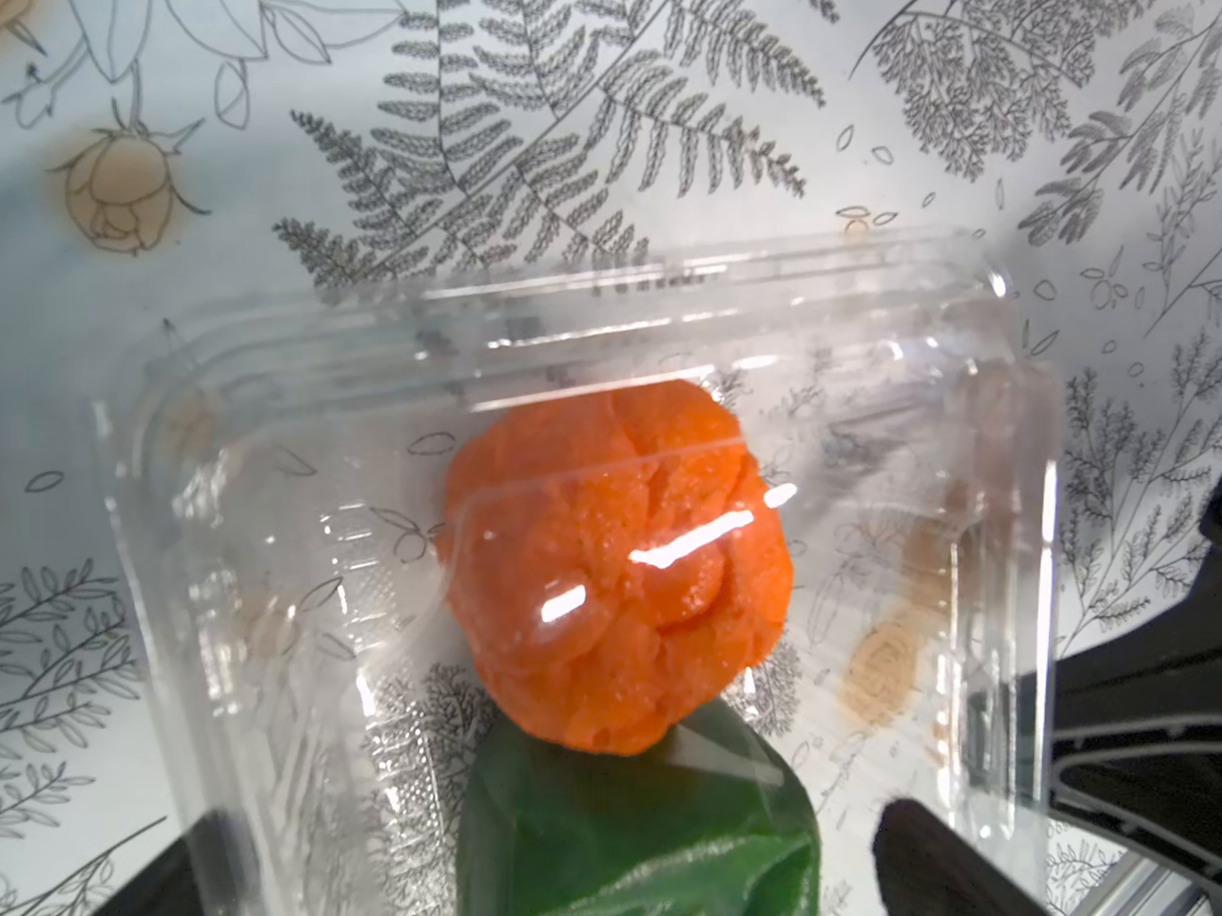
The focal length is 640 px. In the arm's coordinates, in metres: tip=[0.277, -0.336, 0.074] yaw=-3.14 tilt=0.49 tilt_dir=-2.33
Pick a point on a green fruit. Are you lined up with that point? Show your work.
Green fruit: pixel (637, 868)
Where the gripper would land: (474, 678)
Offset right in the picture ≈ 0.014 m
Offset up in the picture ≈ -0.010 m
Picture right, in the arm's axes = (cos(yaw), sin(yaw)) = (cos(-3.14), sin(-3.14)) = (-1.000, -0.002)
Picture up, in the arm's axes = (-sin(yaw), cos(yaw)) = (0.002, -1.000)
Move = offset right * picture right + offset up * picture up = 0.014 * (-1.000, -0.002) + (-0.010) * (0.002, -1.000) = (-0.014, 0.010) m
Goal = tip + move = (0.277, -0.336) + (-0.014, 0.010) = (0.263, -0.326) m
Distance to move = sqrt((-0.014)^2 + 0.010^2) = 0.017 m
Lined up (within 0.02 m)? 0.017 < 0.02, so yes
